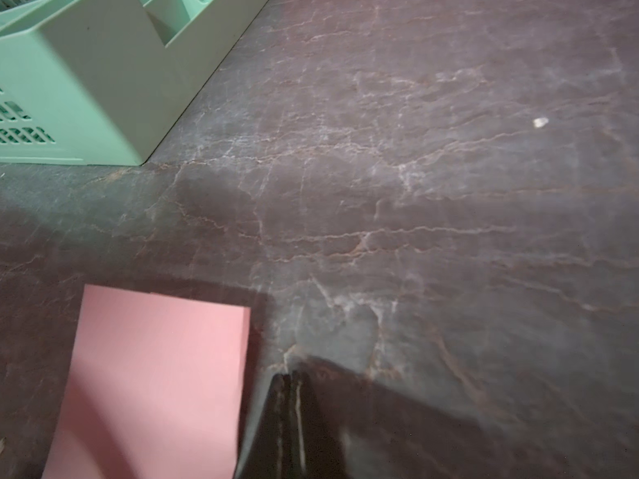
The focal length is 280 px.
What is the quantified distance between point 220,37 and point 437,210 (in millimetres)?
268

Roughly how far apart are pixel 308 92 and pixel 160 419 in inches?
8.07

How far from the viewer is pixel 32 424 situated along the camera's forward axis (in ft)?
0.35

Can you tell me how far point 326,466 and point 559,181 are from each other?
0.14m

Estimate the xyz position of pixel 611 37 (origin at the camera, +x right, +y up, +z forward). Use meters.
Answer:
(0.166, 0.108, 0.175)

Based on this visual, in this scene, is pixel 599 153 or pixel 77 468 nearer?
pixel 77 468

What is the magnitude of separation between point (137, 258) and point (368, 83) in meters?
0.18

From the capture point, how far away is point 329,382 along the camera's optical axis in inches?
3.97

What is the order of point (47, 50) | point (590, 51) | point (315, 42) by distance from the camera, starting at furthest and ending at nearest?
point (315, 42)
point (590, 51)
point (47, 50)

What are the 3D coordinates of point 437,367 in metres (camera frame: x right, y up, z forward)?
(0.039, -0.040, 0.099)

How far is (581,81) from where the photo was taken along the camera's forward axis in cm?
16.1

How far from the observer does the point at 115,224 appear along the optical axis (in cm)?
16.6

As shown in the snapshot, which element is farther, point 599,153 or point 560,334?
point 599,153

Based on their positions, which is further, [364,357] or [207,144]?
[207,144]

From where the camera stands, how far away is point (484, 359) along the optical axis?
99 millimetres

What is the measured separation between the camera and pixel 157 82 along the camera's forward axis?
19.9 cm

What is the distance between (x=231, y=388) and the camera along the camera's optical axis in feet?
0.32

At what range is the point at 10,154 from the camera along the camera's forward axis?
0.23m

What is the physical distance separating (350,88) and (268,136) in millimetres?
68

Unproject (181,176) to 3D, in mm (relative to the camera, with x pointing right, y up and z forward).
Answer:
(-96, 41, 180)

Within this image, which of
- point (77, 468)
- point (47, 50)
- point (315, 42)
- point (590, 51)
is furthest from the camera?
point (315, 42)

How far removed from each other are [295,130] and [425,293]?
12.7cm

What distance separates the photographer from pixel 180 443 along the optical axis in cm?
9.4
